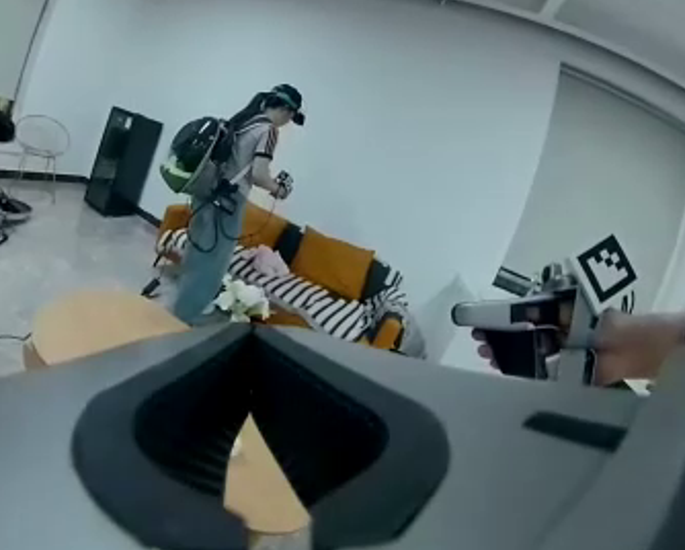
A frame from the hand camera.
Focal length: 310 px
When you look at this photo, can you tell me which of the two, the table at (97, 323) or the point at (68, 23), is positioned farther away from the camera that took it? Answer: the point at (68, 23)
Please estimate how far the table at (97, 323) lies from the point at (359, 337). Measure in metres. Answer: 1.35m
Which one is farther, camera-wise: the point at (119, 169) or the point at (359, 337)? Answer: the point at (119, 169)
